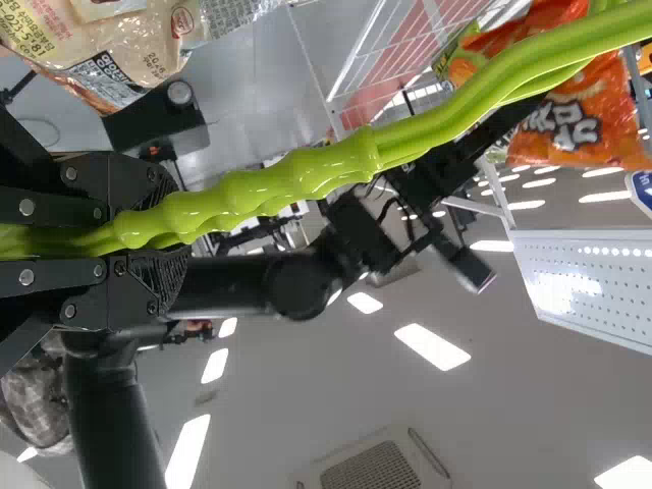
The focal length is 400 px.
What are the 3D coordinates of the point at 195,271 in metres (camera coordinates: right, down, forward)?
(-0.131, 0.031, 0.404)

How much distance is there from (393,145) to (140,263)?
105 mm

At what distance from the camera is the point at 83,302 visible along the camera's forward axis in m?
0.131

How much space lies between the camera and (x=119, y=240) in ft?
0.459

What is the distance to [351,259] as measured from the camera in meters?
0.419

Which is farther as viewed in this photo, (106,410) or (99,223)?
(106,410)

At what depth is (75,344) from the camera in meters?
0.393

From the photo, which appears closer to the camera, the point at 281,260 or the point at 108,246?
the point at 108,246

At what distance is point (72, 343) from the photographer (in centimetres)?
39.4

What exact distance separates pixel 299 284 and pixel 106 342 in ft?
0.662

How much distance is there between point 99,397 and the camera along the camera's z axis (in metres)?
0.408

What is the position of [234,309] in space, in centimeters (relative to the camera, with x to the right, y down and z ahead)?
(-9.3, 7.1, 41.1)

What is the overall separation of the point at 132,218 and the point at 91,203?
0.016 m

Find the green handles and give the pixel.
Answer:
(306, 176)

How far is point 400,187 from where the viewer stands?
1.345 feet

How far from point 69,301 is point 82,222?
0.091ft

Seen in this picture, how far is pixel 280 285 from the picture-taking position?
0.401 metres
